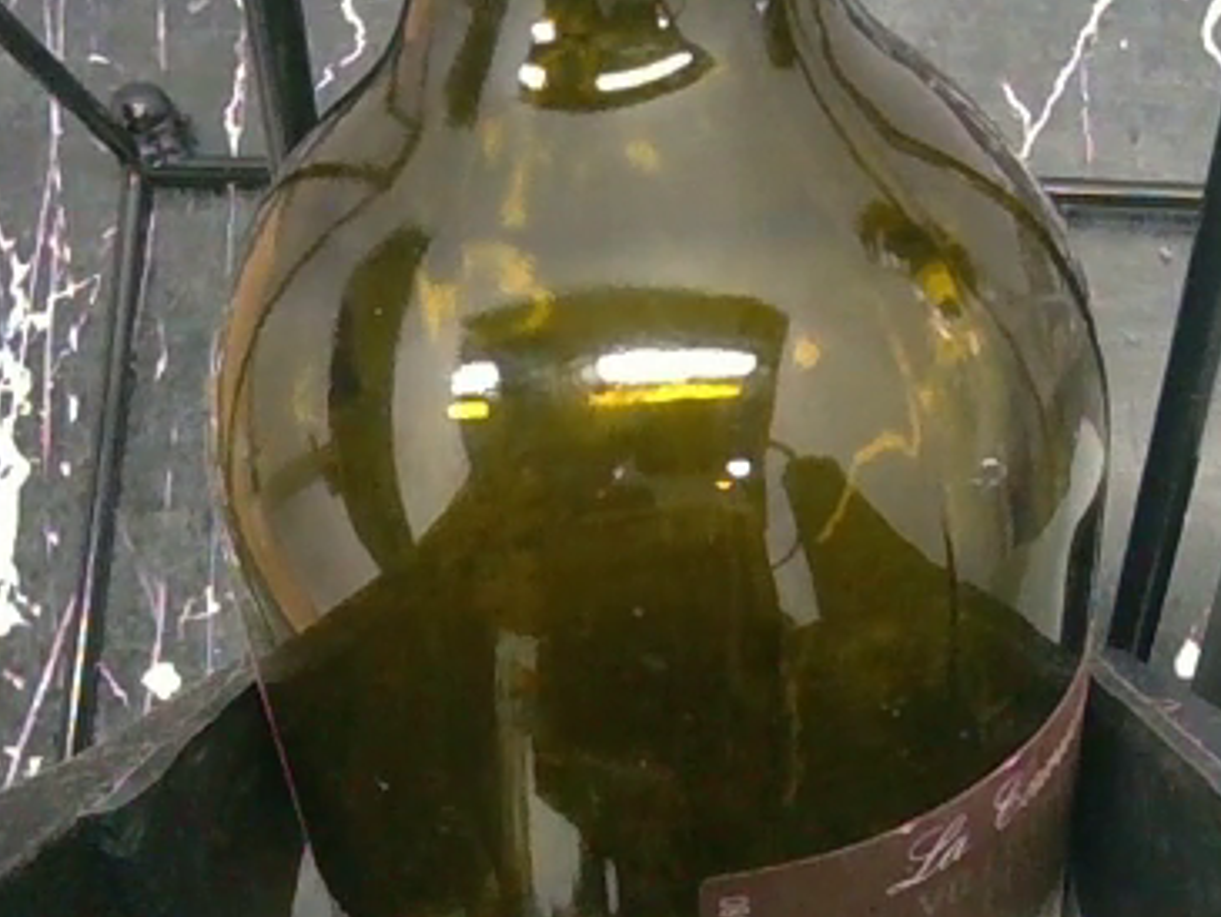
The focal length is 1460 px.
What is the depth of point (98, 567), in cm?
27.3
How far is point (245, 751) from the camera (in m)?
0.126
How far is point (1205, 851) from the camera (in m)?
0.109
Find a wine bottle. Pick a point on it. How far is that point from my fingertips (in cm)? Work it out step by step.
Where the fingertips would meet: pixel (693, 680), depth ~ 14.9 cm
Wine bottle: pixel (664, 446), depth ~ 9.3 cm
Forward = object depth - fingertip depth = 9.3 - 14.9 = -5.6 cm
Right of the fingertips ~ -0.1 cm
Down from the fingertips ~ -2.2 cm
Straight-line distance = sqrt(forward**2 + right**2 + down**2) = sqrt((-5.6)**2 + (-0.1)**2 + (-2.2)**2) = 6.0 cm
